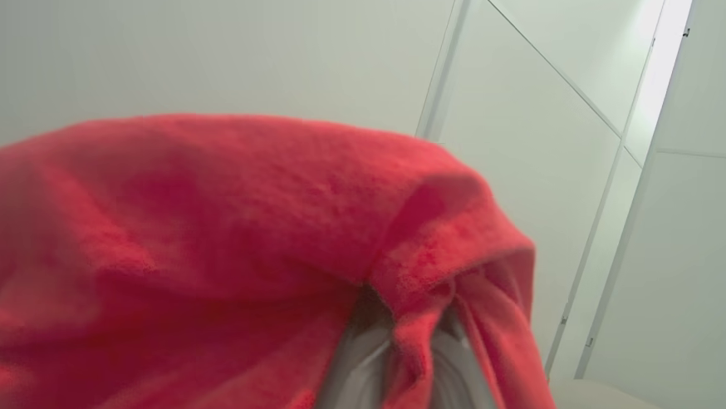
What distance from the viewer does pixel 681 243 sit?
1.22 metres

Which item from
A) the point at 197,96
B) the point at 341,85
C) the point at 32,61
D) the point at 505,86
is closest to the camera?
the point at 32,61

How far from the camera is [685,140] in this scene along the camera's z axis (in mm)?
1289

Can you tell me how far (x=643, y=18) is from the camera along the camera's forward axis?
129.1cm

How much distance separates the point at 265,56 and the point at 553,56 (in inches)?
31.02

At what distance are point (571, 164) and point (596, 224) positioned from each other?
1.112 feet

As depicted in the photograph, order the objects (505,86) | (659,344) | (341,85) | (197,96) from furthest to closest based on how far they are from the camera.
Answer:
(659,344) → (505,86) → (341,85) → (197,96)

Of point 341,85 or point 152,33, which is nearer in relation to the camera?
point 152,33

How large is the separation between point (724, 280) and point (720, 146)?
0.44 meters

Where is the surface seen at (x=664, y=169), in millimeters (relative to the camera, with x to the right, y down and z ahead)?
(1059, -127, 1317)

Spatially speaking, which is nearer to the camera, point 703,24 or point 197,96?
point 197,96

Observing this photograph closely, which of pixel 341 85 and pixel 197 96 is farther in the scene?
pixel 341 85

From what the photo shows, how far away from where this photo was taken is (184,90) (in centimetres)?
56.6

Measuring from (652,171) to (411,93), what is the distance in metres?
1.09

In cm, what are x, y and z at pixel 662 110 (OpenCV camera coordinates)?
(109.3, -34.9, 137.5)

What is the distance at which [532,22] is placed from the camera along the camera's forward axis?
0.96 meters

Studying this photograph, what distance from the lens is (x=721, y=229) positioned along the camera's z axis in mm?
1144

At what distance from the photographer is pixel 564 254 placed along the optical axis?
1292 mm

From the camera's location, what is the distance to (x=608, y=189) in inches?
54.76

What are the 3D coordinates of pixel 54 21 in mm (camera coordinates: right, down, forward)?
(-333, -199, 469)

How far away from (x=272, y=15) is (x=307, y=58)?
8.0 cm

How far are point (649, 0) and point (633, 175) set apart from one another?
619 millimetres

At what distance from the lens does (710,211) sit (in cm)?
118.0
